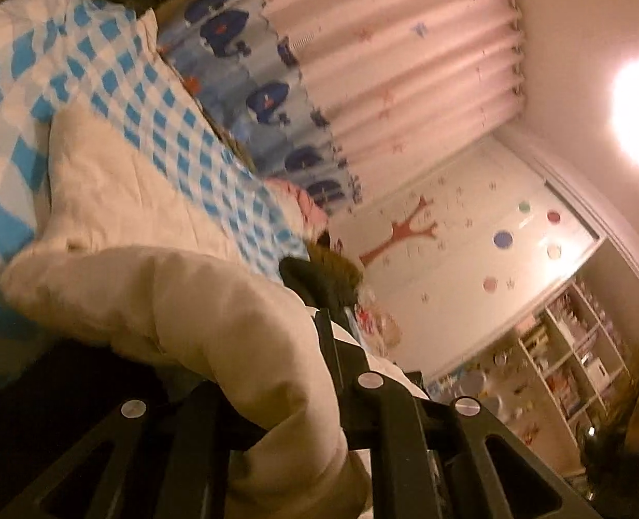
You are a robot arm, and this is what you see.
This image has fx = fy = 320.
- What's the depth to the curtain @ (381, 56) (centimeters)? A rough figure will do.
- ~141 cm
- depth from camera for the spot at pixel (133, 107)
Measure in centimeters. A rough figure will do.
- ~65 cm
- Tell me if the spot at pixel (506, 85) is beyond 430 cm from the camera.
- No
